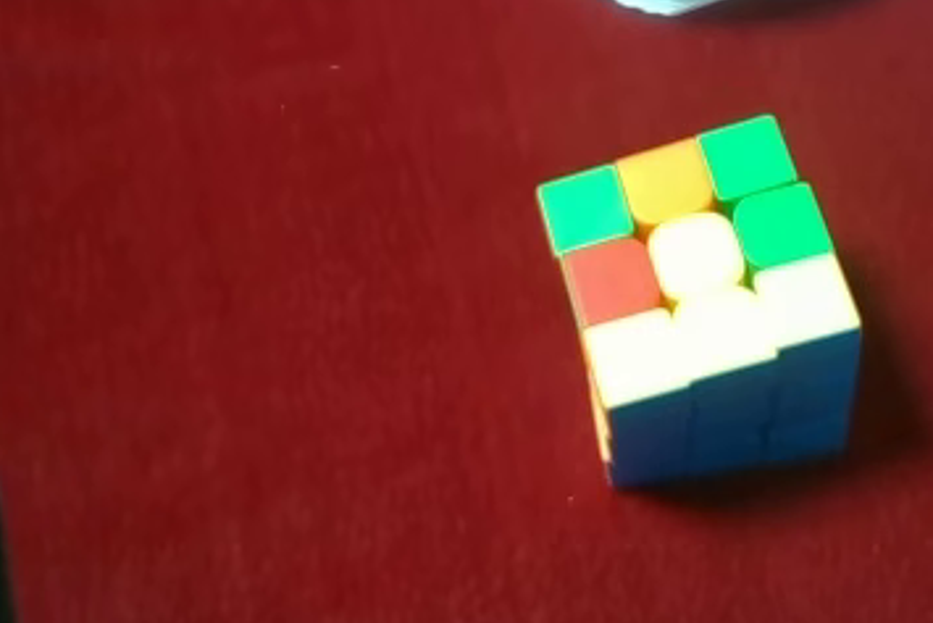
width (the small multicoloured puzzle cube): 0.054 m
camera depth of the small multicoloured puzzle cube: 0.321 m
